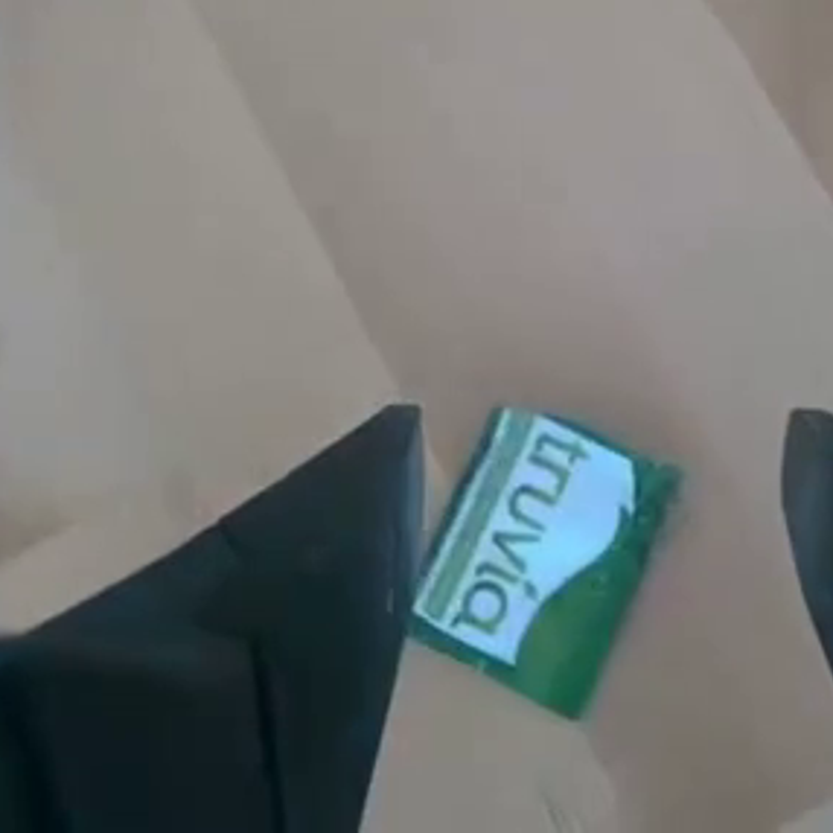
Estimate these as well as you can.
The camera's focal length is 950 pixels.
(1) How much jaw opening does the green-and-white Truvia sachet located at column 543, row 543 require?
(A) 5 cm (B) 4 cm
Solution: B
